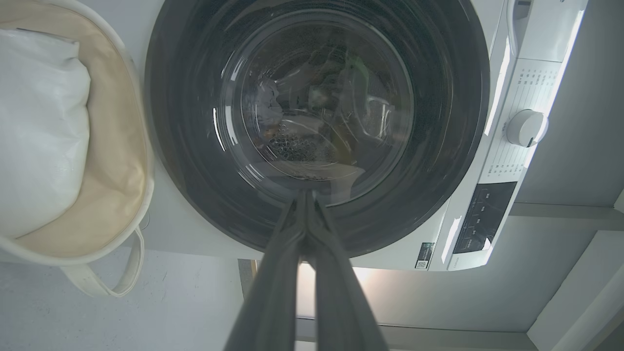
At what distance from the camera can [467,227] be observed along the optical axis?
0.383m

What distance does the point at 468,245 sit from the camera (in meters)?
0.400

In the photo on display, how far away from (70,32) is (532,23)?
496mm

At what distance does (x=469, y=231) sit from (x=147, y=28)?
540 millimetres

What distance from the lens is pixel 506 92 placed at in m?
0.280

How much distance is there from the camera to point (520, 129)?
0.293m

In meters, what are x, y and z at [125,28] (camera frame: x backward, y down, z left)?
(-0.277, -0.169, 0.223)

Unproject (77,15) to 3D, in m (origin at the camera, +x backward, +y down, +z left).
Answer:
(-0.241, -0.165, 0.250)

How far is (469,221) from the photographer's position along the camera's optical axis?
376 millimetres

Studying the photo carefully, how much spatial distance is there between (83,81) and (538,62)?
522mm

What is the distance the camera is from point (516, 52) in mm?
259

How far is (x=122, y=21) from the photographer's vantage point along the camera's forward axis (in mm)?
271

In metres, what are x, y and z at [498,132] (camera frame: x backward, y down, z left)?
(-0.304, -0.047, -0.245)

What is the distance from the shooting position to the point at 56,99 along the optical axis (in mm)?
255

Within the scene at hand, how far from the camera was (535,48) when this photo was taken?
252 millimetres
